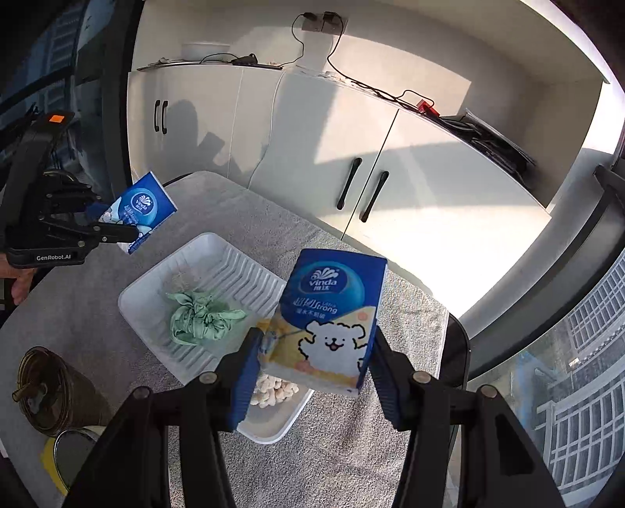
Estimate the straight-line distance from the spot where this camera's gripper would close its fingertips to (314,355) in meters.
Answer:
0.03

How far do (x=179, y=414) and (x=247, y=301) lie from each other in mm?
285

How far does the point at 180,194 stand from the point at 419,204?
20.61 inches

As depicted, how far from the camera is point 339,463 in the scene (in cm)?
22.0

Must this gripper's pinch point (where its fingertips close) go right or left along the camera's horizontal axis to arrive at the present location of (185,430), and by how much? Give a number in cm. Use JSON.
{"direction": "left", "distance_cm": 3.7}

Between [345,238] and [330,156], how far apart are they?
0.21m

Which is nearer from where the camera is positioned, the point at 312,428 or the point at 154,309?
the point at 312,428

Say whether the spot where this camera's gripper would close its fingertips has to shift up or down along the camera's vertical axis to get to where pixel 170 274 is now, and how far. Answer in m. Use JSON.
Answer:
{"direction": "up", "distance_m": 0.032}

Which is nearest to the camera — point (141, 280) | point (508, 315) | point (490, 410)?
point (490, 410)

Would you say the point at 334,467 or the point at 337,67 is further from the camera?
the point at 337,67

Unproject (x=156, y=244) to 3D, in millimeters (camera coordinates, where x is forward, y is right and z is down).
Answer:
(359, -278, -48)

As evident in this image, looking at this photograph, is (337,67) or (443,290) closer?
(443,290)

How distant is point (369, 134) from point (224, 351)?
455mm

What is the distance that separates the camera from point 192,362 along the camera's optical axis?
0.26 metres

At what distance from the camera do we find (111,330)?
0.24 metres

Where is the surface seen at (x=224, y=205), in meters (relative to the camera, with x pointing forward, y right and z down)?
(0.475, -0.192, -0.142)

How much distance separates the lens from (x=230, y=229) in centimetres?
43.2

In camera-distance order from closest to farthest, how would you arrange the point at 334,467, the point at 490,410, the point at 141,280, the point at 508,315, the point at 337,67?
the point at 490,410 → the point at 334,467 → the point at 141,280 → the point at 508,315 → the point at 337,67

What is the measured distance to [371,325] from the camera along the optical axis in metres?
0.10

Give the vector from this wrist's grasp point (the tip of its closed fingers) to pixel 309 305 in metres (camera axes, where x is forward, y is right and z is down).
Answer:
(-0.016, -0.003, -0.020)

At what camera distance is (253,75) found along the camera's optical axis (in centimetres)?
41.6

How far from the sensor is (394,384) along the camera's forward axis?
74 mm

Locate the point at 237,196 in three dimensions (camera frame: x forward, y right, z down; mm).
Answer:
(508, -173, -171)

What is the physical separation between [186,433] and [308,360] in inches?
2.31

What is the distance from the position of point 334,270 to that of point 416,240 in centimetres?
43.7

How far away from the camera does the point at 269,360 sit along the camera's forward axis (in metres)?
0.10

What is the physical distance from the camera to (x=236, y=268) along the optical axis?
14.46 inches
